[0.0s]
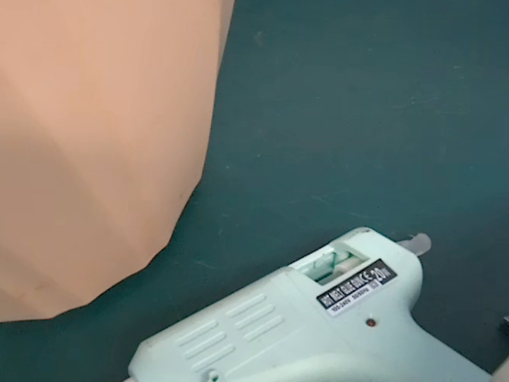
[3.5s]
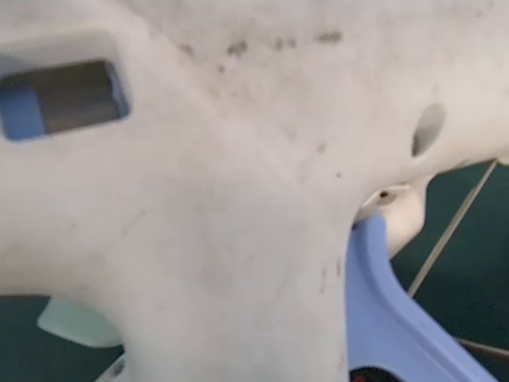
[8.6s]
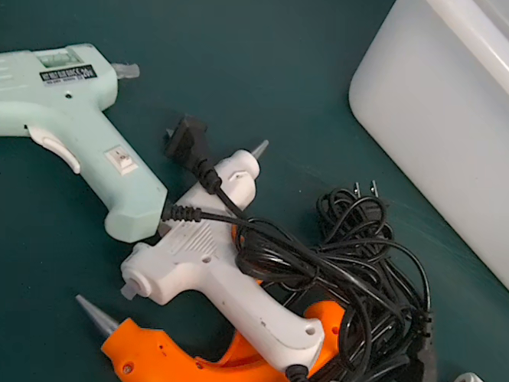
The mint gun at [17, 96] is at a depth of 25.3 cm.
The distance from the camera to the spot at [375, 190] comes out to 33.6 cm.
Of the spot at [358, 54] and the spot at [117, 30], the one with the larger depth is the spot at [358, 54].
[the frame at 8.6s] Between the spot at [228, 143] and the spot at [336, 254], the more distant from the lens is the spot at [228, 143].
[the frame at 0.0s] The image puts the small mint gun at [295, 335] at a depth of 14.5 cm.
